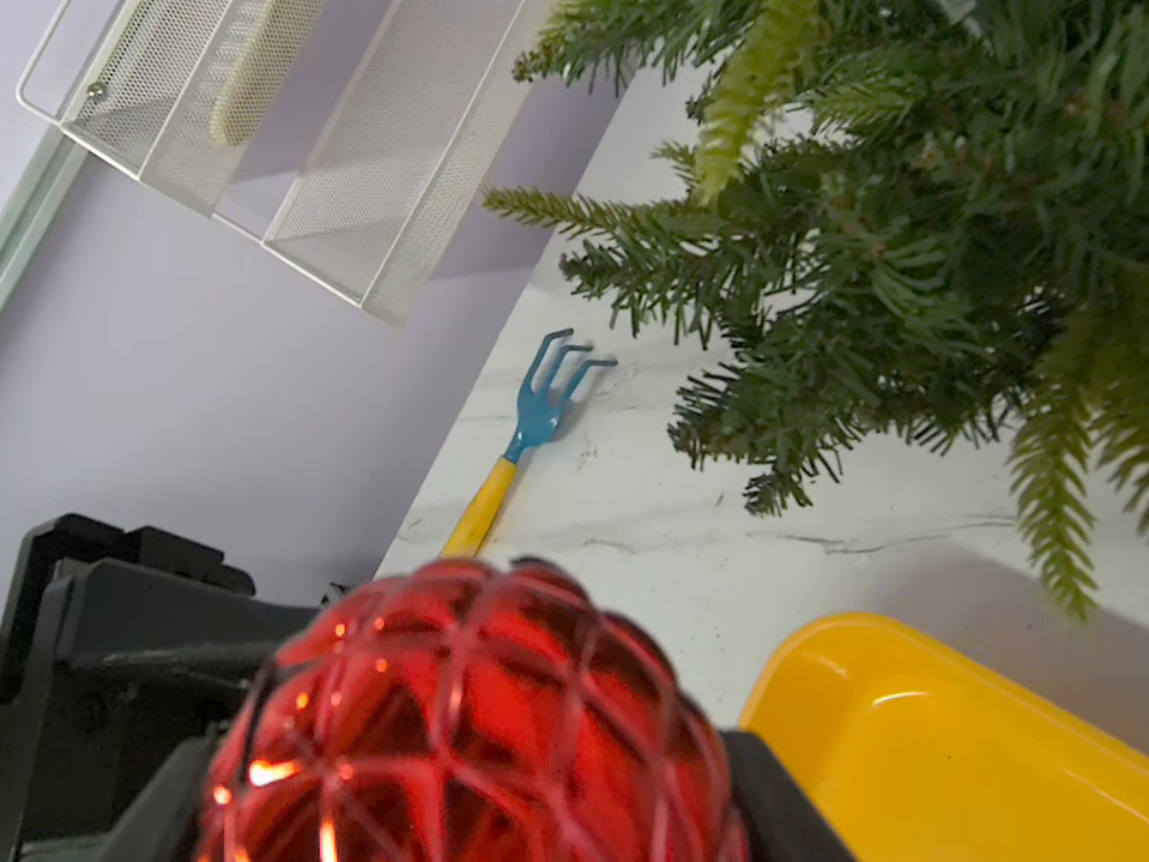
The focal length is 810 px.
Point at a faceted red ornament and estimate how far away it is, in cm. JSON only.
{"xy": [471, 839], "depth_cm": 6.3}
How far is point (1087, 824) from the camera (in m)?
0.31
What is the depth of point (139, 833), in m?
0.07
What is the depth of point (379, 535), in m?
0.79
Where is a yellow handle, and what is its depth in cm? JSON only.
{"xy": [503, 475], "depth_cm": 65.1}
